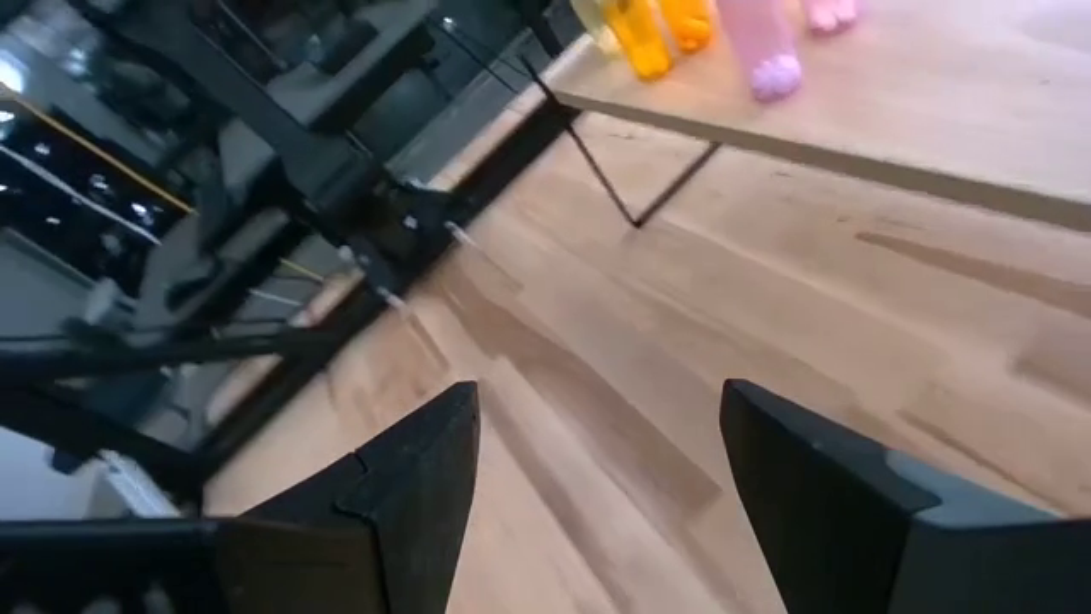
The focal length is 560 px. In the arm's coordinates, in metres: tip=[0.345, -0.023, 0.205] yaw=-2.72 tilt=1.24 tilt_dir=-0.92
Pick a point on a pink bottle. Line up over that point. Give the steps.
Pink bottle: at (774, 75)
Spot straight below the gripper: below the image
Offset right in the image ≈ 0.068 m
Offset up in the image ≈ 0.182 m
Image right, in the arm's axes = (cos(yaw), sin(yaw)) = (cos(-2.72), sin(-2.72)) = (-0.912, -0.409)
Image up, in the arm's axes = (-sin(yaw), cos(yaw)) = (0.409, -0.912)
Move = offset right × image right + offset up × image up = 0.068 × (-0.912, -0.409) + 0.182 × (0.409, -0.912) = (0.012, -0.194) m
New position = tip + move = (0.345, -0.023) + (0.012, -0.194) = (0.357, -0.217) m
Distance to move = √(0.012² + (-0.194)²) = 0.194 m
Lined up already (within 0.02 m)? 0.194 ≥ 0.02, so no
